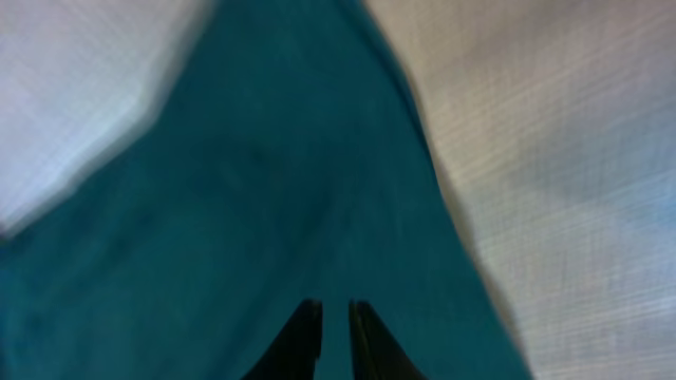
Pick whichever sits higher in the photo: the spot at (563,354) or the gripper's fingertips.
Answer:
In the photo, the gripper's fingertips appear higher than the spot at (563,354).
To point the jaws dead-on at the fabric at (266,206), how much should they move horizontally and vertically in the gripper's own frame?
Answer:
Shift 4.1 centimetres left and 2.3 centimetres down.
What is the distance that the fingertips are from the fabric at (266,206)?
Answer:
The gap is 11.9 centimetres.
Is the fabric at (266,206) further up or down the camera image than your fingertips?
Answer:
In the camera image, the fabric at (266,206) appears further up.
